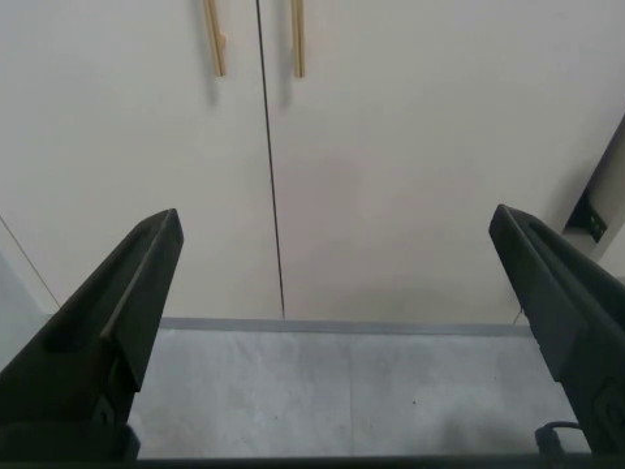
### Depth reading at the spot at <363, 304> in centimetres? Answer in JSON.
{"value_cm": 69.6}

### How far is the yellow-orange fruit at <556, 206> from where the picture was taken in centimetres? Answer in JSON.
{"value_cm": null}

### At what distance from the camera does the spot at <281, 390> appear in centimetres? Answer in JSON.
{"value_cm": 73.0}

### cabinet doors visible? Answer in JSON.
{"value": true}

